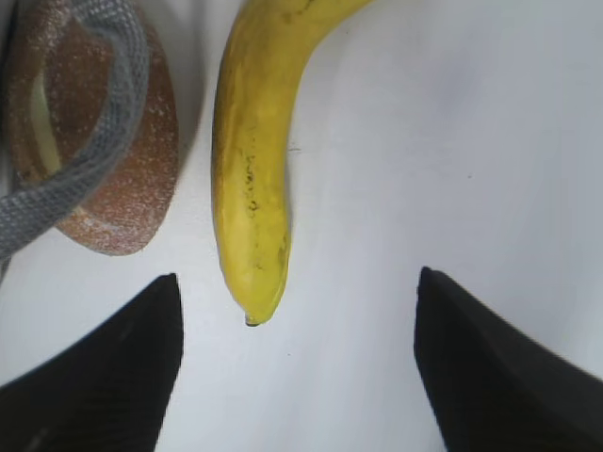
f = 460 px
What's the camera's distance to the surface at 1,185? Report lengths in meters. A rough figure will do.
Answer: about 0.19 m
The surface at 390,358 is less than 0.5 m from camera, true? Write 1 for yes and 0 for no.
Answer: 1
